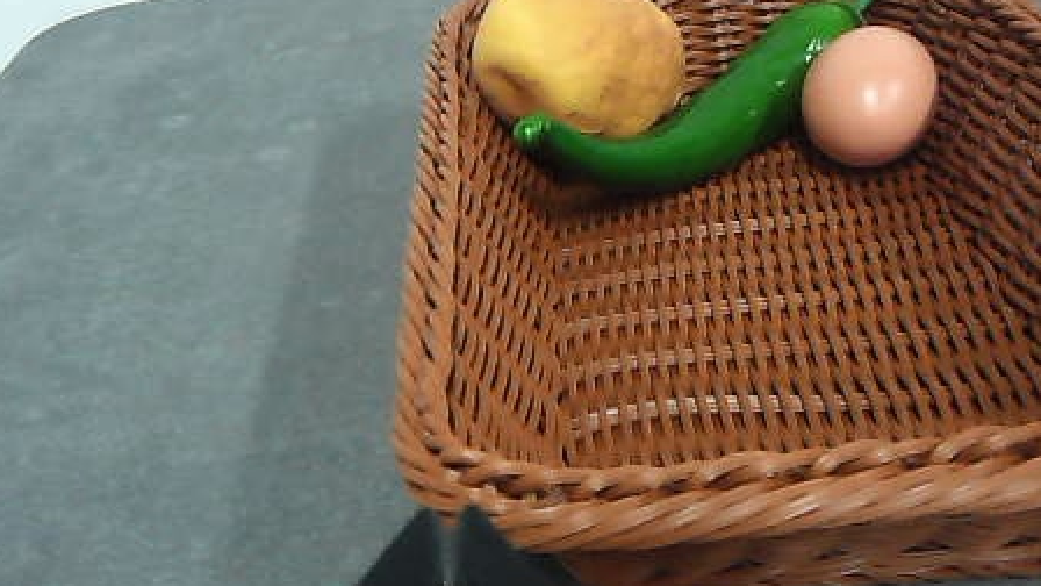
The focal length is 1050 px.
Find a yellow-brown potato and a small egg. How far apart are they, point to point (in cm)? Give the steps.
Yellow-brown potato: at (579, 52), depth ≈ 34.5 cm
Small egg: at (867, 91), depth ≈ 34.6 cm
Gap across the image ≈ 9.5 cm
Depth gap = 34.6 - 34.5 = 0.1 cm
Distance = sqrt(gap across the image^2 + depth gap^2) = sqrt(9.5^2 + 0.1^2) = 9.5 cm
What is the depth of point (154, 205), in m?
0.46
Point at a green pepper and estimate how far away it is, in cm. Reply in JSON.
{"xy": [712, 122], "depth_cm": 36.8}
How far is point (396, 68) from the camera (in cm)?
54.8
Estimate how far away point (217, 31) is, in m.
0.65
